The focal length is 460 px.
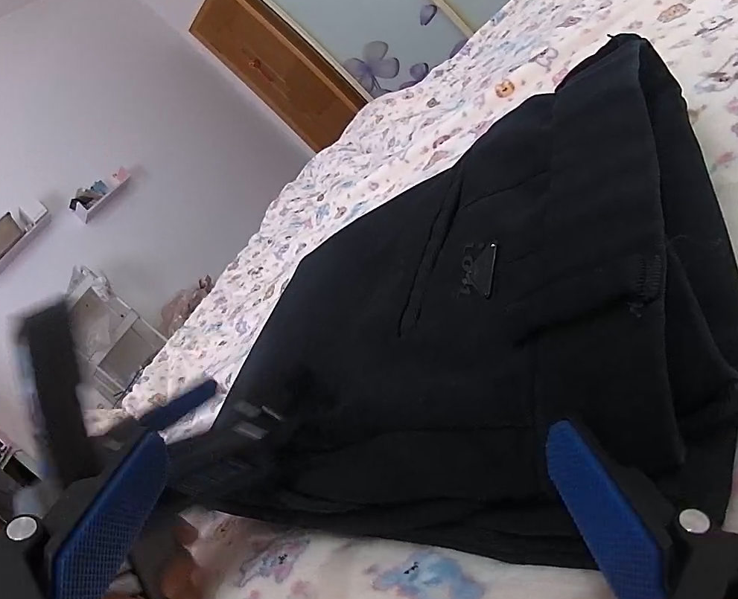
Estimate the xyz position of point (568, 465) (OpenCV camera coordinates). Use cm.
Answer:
(4.6, 3.8, 9.3)

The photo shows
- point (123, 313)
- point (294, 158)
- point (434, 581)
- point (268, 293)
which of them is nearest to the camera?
point (434, 581)

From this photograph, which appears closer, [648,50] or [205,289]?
[648,50]

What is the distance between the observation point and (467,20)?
1862mm

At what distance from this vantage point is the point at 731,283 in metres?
0.101

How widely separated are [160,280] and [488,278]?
2.663 m

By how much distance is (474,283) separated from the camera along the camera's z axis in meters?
0.165

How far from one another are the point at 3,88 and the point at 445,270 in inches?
128.96

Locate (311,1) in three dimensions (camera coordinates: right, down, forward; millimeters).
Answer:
(-300, -1600, 2084)

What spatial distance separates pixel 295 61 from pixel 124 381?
239.8 centimetres

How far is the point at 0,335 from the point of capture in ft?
5.816

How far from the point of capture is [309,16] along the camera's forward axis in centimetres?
216.3

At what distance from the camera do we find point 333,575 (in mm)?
149

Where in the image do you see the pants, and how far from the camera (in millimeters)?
(514, 318), 134 millimeters

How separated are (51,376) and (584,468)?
0.615ft

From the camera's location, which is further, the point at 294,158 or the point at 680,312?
the point at 294,158

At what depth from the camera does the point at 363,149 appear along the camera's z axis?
95.5cm

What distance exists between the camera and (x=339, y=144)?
1.171 metres
